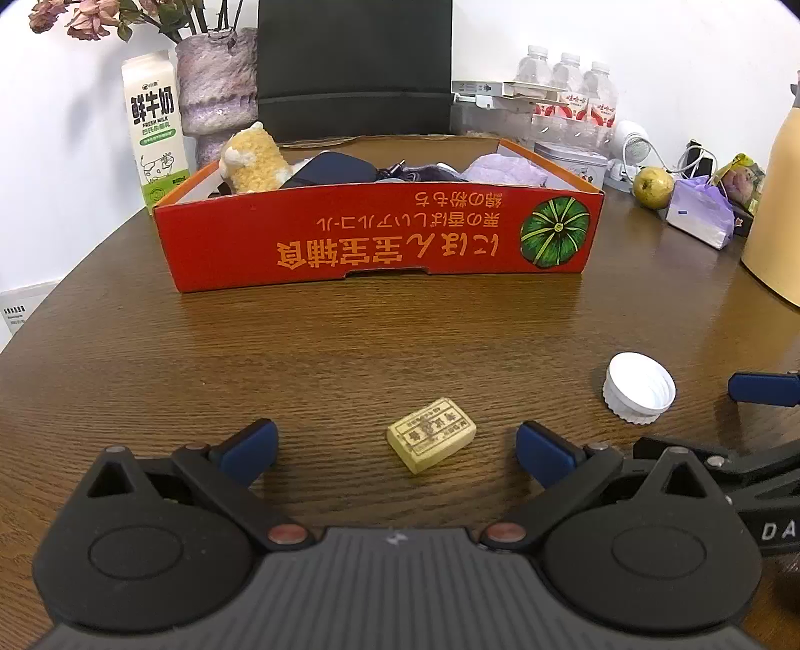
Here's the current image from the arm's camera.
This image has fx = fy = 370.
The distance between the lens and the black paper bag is 15.1 inches.
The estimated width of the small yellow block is 0.9 inches.
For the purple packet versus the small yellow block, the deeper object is the purple packet.
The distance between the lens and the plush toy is 11.6 inches.
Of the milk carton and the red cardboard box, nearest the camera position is the red cardboard box.
